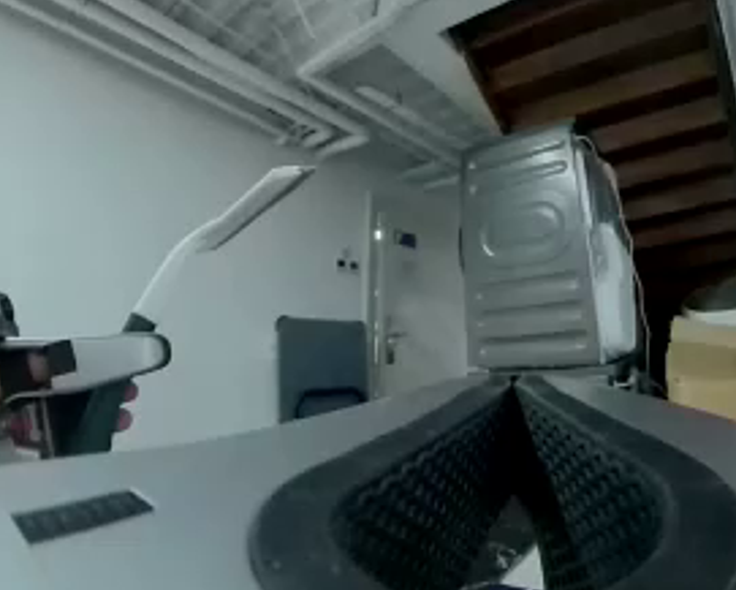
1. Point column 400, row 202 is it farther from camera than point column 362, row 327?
yes
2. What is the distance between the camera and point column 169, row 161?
roughly 221 centimeters
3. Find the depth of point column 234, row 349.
roughly 239 centimeters
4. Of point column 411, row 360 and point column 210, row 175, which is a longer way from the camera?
point column 411, row 360
